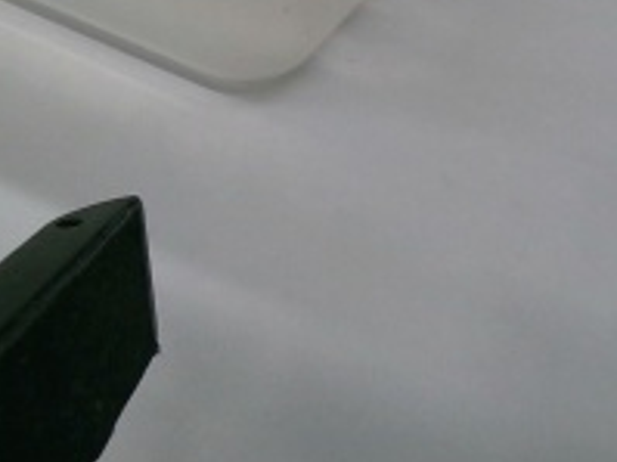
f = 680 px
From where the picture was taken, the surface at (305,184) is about 18 centimeters away.
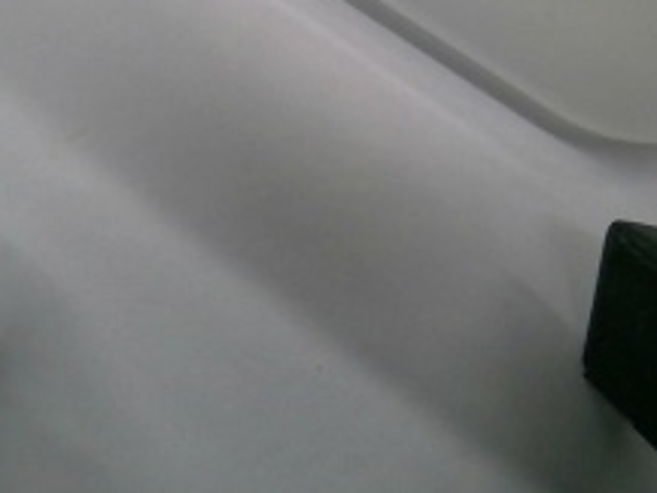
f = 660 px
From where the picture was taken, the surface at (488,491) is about 10 centimeters away.
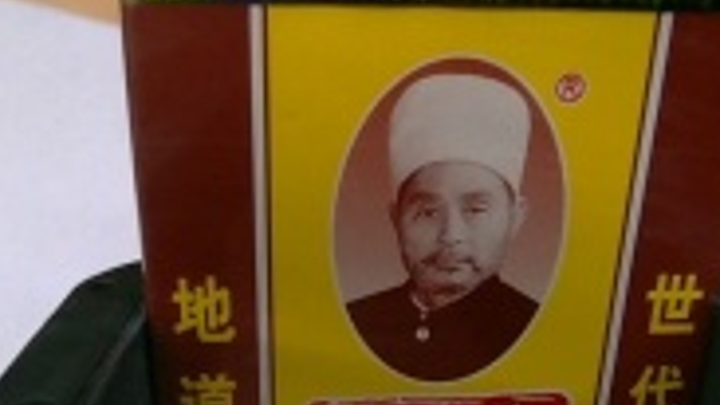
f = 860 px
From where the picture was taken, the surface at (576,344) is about 9 centimeters away.
